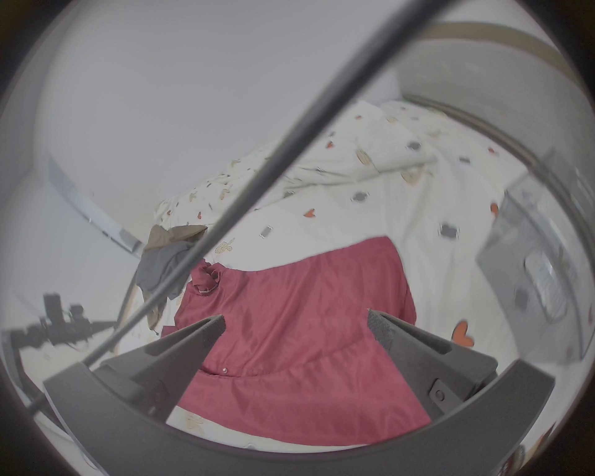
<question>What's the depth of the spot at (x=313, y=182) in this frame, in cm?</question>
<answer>about 47.8 centimetres</answer>
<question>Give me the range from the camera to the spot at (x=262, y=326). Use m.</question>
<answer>about 0.294 metres</answer>
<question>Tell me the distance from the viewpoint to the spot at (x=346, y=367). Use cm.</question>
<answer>about 19.1 centimetres</answer>
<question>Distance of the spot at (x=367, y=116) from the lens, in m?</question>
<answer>about 0.504 metres</answer>
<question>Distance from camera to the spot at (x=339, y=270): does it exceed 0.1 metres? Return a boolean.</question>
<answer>true</answer>
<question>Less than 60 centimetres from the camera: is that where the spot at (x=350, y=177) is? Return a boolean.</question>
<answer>true</answer>
